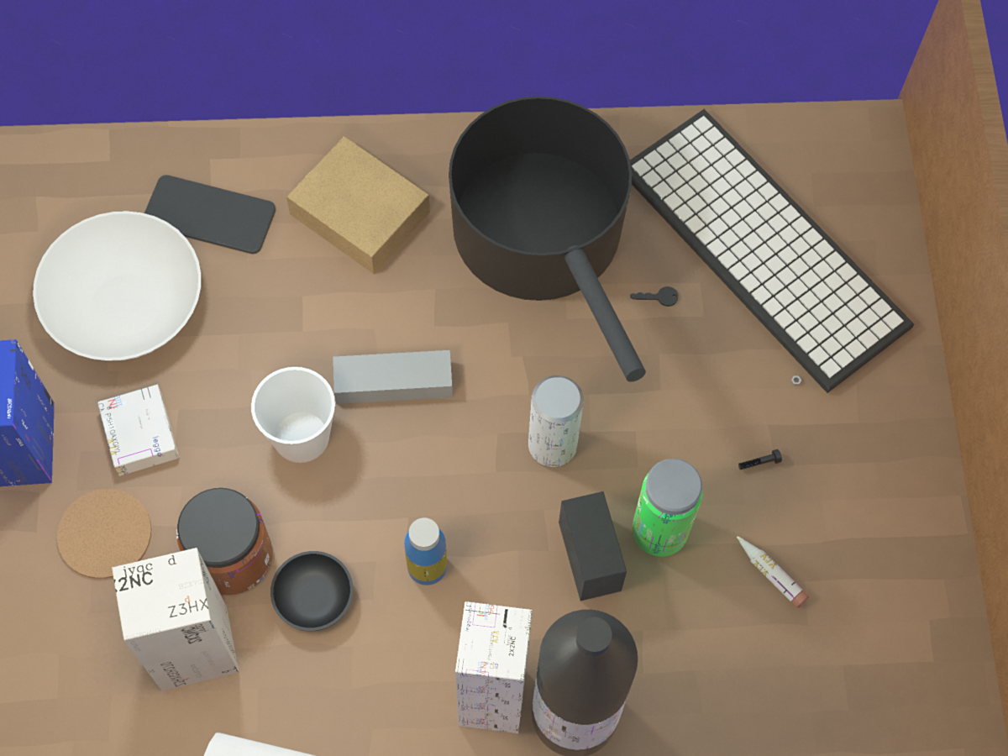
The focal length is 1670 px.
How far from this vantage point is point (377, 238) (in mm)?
1871

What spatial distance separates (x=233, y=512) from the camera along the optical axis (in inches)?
65.98

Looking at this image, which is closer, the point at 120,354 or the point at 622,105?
the point at 120,354

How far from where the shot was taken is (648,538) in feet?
5.675

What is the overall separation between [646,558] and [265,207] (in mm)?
595

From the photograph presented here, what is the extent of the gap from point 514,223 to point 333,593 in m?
0.480

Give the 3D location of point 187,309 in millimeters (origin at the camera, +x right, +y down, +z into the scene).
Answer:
(-348, -75, 1844)

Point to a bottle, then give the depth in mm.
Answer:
(582, 681), 1454 mm

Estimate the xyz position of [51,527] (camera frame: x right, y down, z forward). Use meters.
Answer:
(-0.479, 0.159, 1.775)

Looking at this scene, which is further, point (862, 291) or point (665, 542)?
point (862, 291)

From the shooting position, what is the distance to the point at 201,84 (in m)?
2.909

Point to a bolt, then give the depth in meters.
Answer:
(762, 460), 1.804 meters

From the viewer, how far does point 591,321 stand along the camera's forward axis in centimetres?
188.1

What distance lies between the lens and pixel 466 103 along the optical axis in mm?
2900

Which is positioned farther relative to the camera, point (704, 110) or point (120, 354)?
point (704, 110)

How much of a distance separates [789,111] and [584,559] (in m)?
0.640

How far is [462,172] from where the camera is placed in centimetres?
190.0

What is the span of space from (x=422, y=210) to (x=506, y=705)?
60.4cm

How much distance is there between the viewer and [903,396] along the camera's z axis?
1849mm
